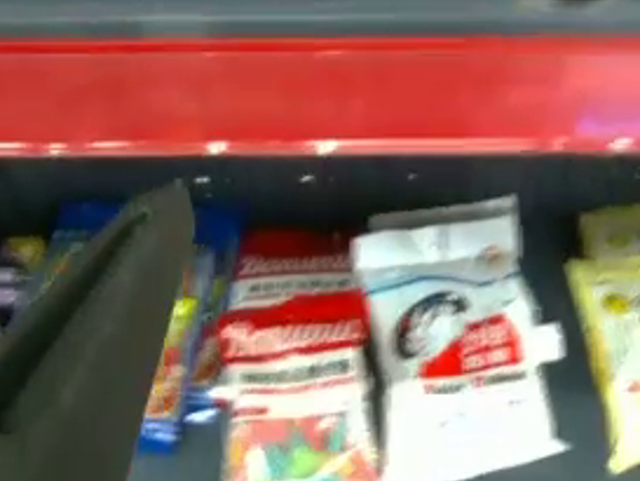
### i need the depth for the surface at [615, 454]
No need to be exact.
58 centimeters

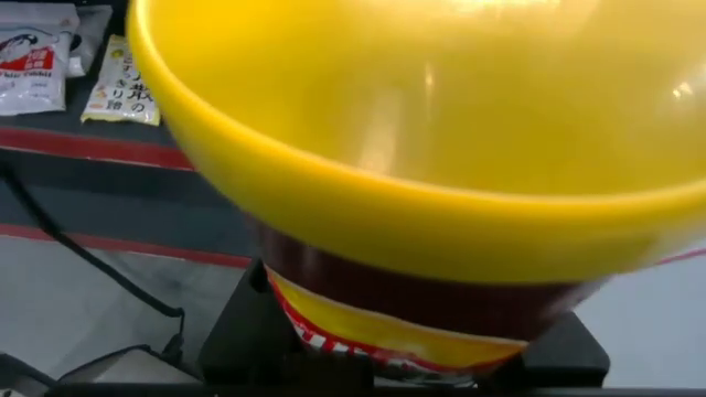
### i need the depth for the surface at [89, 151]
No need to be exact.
63 centimeters

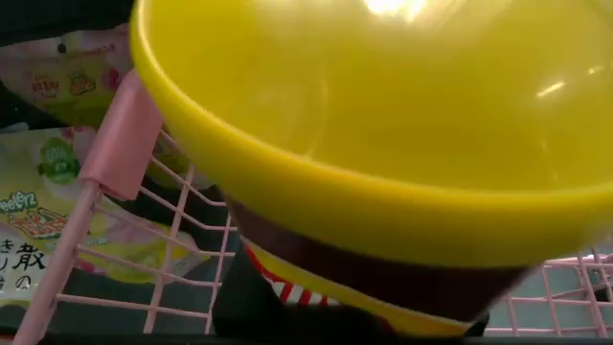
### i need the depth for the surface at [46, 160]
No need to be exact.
22 centimeters

